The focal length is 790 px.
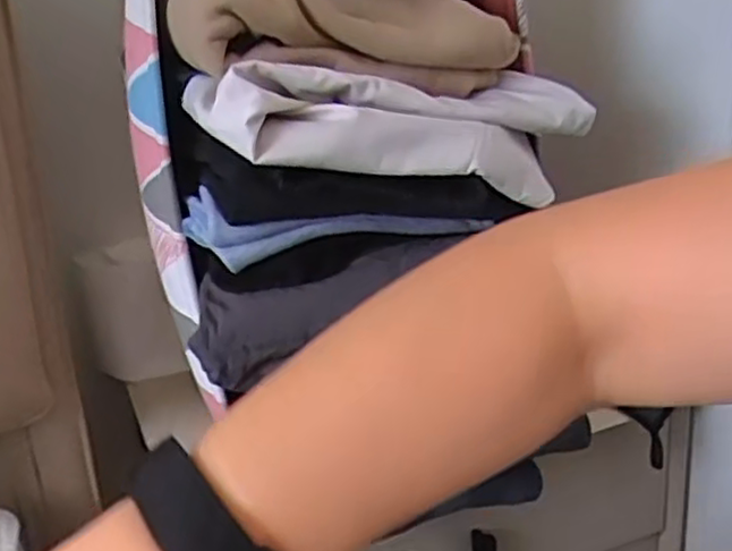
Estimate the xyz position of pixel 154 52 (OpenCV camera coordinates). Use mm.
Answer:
(-145, -152, 533)

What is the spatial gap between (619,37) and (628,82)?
0.054 metres

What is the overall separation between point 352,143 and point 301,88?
0.052 m

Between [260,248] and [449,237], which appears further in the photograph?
[449,237]

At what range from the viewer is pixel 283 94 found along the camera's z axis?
0.496 m

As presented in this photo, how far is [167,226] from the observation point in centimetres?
57.4

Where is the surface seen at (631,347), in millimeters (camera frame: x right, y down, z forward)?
(89, 24, 268)

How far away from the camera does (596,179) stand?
0.843 meters

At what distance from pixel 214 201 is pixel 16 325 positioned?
8.46 inches

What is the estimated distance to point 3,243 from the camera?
0.591m

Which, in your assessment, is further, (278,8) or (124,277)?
(124,277)

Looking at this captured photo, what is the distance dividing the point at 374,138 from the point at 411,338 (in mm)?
240

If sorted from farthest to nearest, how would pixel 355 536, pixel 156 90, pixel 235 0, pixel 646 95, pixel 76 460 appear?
1. pixel 646 95
2. pixel 76 460
3. pixel 156 90
4. pixel 235 0
5. pixel 355 536

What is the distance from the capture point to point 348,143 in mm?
481

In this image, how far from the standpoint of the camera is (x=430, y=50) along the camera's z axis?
0.535 metres

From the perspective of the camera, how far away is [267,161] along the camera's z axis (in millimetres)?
465

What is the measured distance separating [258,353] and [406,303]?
0.252m

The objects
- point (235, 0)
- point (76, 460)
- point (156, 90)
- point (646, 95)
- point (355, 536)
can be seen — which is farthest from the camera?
point (646, 95)

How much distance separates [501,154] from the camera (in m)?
0.528

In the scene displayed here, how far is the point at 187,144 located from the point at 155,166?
0.091 feet

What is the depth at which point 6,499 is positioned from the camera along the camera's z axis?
27.69 inches

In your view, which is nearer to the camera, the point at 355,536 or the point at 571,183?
the point at 355,536

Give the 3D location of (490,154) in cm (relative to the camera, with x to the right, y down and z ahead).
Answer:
(8.2, -7.9, 51.7)
